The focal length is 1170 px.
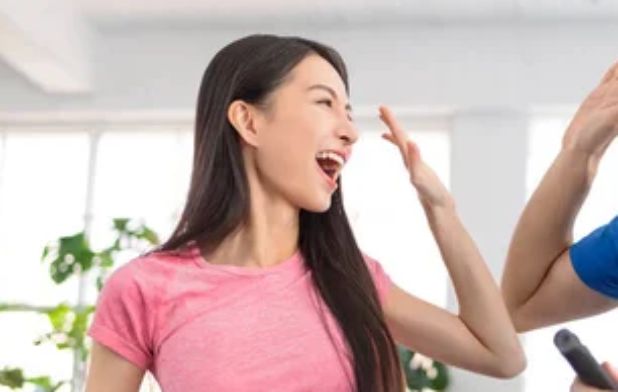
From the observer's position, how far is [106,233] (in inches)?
296

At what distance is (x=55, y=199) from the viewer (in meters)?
7.71

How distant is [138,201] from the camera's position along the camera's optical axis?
24.9 feet

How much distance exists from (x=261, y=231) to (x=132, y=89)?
19.2 feet

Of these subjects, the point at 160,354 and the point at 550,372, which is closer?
the point at 160,354

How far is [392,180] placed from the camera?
23.5 feet

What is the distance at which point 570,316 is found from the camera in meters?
1.72

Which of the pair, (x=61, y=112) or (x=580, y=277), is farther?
(x=61, y=112)

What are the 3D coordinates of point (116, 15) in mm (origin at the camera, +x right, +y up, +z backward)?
(-1149, 1081, -7243)

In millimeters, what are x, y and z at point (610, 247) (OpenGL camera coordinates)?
(428, -72, -1630)

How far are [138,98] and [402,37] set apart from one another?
5.55 feet

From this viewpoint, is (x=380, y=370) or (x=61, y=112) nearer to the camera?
(x=380, y=370)

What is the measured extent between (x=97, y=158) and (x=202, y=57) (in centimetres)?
98

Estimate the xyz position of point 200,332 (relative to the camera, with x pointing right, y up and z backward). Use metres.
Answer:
(-0.15, -0.19, -1.61)

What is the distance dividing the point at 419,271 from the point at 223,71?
533 centimetres

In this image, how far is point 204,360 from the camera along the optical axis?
62.9 inches

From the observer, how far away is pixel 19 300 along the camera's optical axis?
7.47 meters

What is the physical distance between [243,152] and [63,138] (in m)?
6.19

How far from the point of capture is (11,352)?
7.38 metres

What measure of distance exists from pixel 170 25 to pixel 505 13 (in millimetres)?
2060

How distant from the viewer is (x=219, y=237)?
1.72 metres
